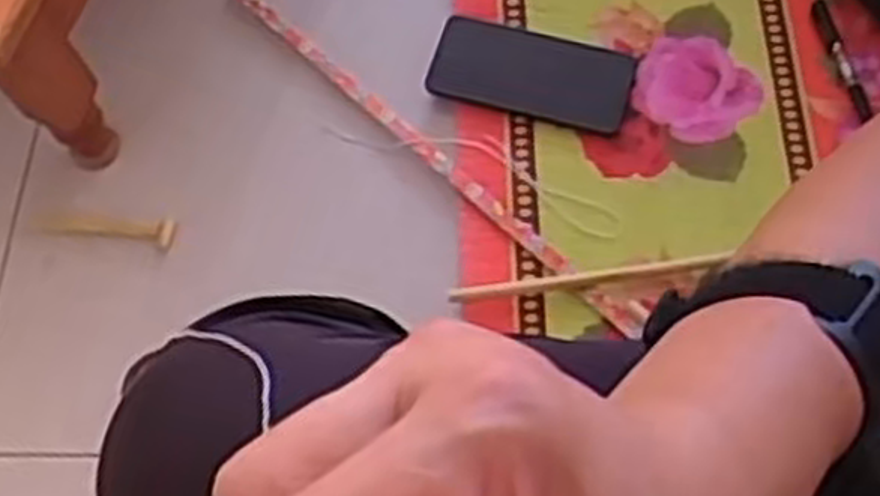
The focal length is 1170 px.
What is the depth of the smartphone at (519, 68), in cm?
97.1
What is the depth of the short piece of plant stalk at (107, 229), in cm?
93.4
